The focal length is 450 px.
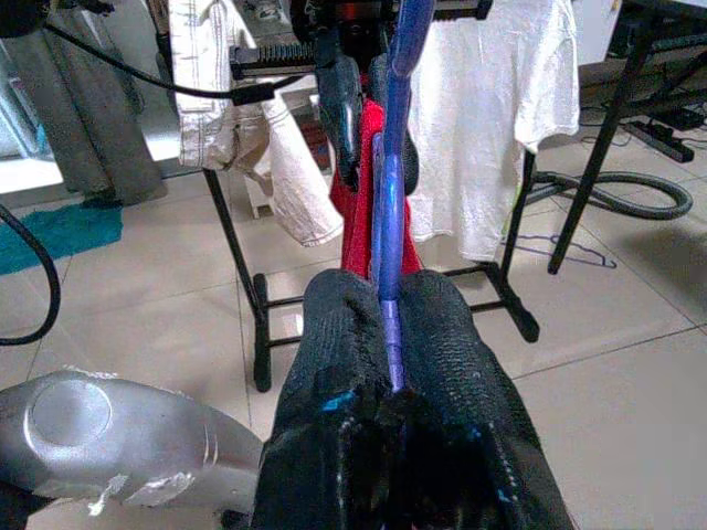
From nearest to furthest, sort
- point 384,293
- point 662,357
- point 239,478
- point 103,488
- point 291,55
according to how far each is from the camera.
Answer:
point 384,293
point 291,55
point 103,488
point 239,478
point 662,357

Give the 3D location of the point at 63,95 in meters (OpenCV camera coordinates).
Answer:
(-0.876, -0.500, 1.339)

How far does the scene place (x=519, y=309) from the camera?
1092 millimetres

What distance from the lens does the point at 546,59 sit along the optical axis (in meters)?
0.732

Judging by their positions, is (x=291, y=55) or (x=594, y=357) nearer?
(x=291, y=55)

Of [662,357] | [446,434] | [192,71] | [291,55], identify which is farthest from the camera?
[662,357]

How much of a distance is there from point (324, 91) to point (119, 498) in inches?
13.86

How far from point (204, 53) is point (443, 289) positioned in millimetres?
691

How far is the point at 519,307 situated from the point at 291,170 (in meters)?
0.689

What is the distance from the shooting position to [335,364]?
0.208 feet

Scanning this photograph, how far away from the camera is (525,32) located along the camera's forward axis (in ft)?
2.417

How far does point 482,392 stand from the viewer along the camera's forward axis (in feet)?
0.202

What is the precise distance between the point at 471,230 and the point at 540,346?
326 mm

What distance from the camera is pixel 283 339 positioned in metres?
1.124

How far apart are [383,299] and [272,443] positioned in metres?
0.041

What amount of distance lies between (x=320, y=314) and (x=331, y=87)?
13.0 cm

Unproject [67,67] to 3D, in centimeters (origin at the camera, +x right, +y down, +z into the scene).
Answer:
(-83.8, -56.7, 130.1)

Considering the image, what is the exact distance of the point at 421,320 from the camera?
76mm

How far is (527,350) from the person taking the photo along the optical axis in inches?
41.04

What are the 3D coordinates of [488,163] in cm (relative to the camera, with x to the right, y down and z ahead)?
(27.4, -19.6, 89.9)

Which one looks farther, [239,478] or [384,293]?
[239,478]

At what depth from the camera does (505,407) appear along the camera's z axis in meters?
0.061

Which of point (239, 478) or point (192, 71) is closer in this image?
point (239, 478)
